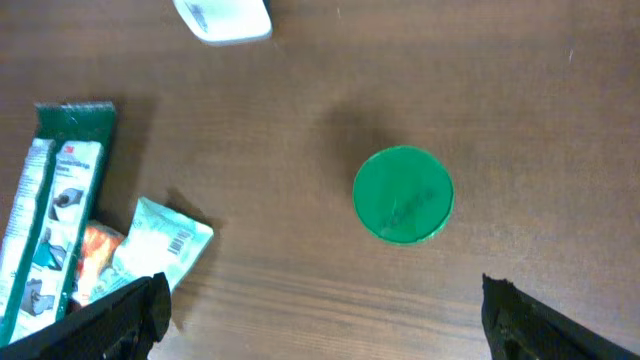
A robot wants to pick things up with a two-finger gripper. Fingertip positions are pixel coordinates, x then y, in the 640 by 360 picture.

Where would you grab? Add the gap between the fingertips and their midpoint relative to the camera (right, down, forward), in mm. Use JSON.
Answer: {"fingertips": [[346, 179], [459, 220]], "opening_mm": 86, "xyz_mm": [61, 15, 240]}

